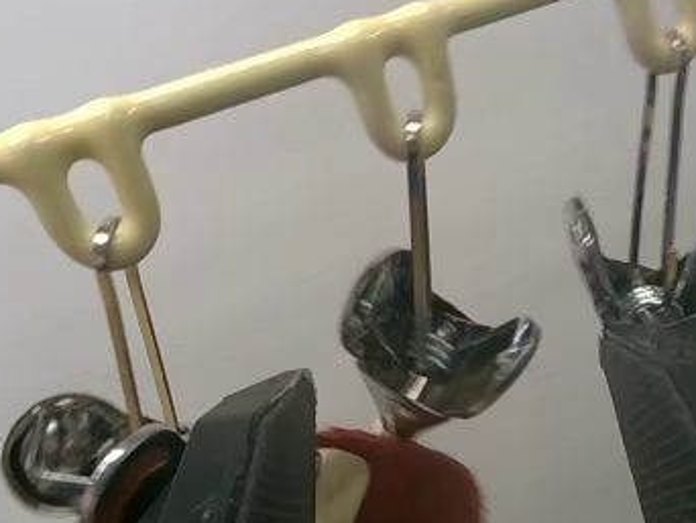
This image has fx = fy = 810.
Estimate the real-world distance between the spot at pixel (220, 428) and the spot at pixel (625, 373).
I'd say 0.049 m.
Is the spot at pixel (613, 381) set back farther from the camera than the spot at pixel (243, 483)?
yep
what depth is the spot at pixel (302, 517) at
Roughly 0.091 m from the viewpoint.
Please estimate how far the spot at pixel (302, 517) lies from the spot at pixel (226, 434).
I get 0.016 m.
